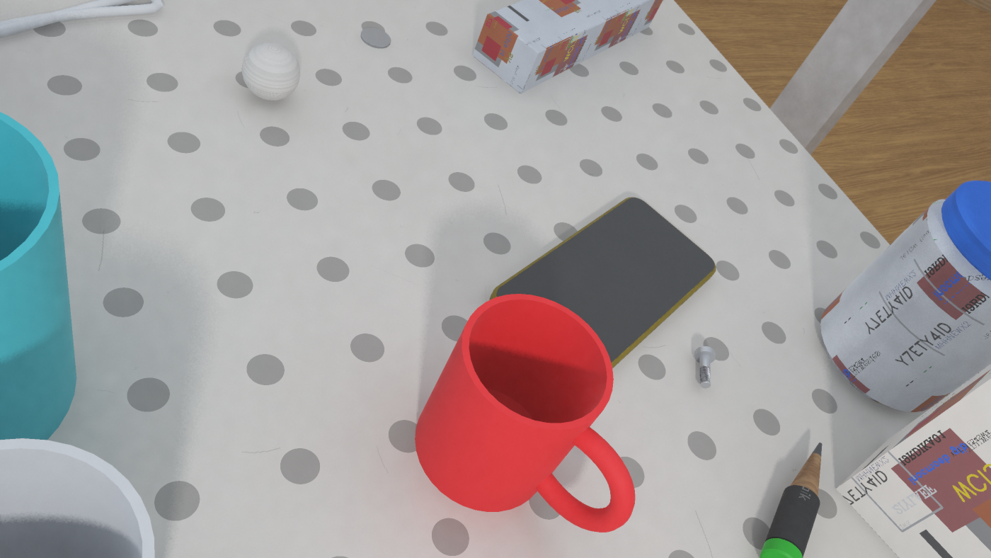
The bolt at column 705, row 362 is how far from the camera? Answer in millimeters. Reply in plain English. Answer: About 461 mm.
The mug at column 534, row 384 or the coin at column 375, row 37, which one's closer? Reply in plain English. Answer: The mug is nearer the lens.
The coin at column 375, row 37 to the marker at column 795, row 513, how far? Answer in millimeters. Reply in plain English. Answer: My estimate is 401 mm.
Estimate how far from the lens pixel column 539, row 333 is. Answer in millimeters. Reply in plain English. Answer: Its depth is about 369 mm.
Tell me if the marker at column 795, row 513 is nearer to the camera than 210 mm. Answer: No
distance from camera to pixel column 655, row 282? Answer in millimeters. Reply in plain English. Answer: That's 490 mm.
